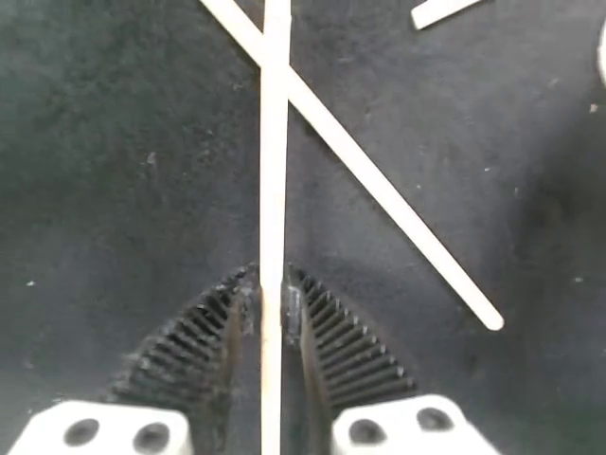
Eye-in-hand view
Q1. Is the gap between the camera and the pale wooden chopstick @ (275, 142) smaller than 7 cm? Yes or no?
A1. no

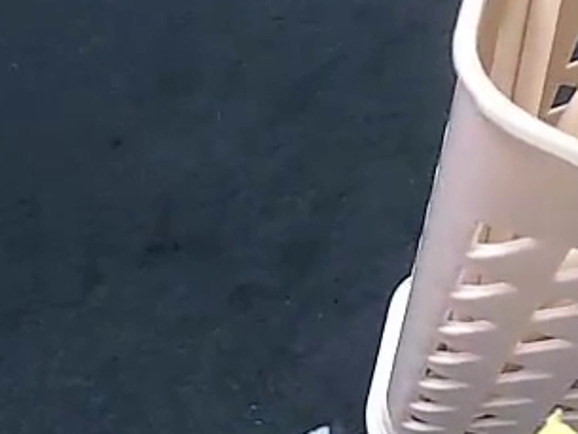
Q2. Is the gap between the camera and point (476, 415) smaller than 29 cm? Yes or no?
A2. yes

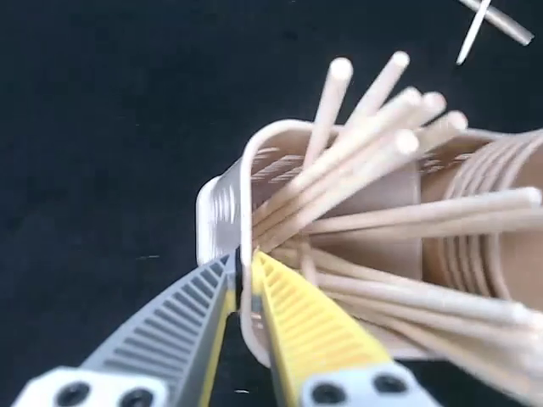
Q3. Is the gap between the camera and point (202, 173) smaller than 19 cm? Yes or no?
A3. no

